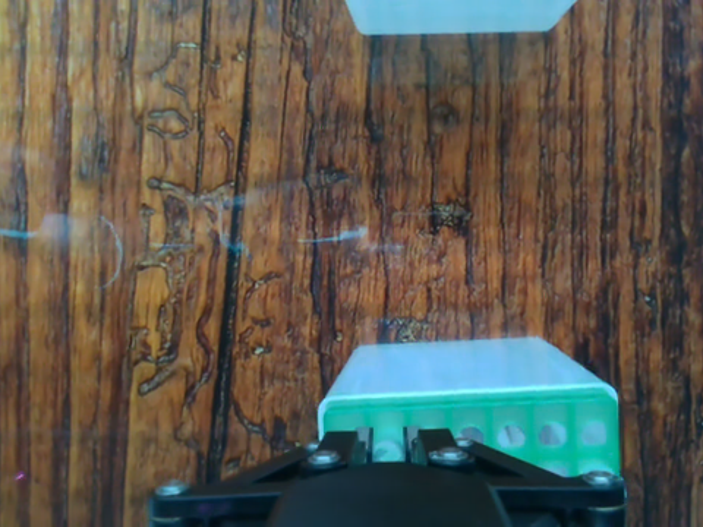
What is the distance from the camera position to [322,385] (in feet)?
1.36

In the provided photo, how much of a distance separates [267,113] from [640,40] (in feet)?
0.75

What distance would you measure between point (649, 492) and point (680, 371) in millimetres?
78

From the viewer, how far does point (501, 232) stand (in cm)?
40.0

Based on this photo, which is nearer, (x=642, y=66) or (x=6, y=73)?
(x=642, y=66)

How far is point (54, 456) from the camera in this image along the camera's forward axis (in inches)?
17.01

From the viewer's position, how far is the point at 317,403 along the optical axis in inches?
16.31

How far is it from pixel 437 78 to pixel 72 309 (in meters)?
0.27

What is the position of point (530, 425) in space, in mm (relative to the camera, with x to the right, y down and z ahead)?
(57, 52, 208)

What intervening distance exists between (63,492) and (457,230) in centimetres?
29.6

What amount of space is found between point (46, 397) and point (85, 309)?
61 millimetres

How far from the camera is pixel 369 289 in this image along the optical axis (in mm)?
409

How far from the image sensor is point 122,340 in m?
0.42

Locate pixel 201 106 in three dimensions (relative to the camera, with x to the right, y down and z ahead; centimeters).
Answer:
(-9.1, -9.6, 41.1)

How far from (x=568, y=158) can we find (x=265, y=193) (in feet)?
0.61

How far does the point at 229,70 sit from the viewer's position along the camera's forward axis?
40.9cm

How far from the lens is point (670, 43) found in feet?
1.26

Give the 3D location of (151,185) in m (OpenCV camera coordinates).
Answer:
(-0.122, -0.048, 0.417)

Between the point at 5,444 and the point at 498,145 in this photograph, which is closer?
the point at 498,145

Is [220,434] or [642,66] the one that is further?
[220,434]

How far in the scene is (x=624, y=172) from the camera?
0.39 m
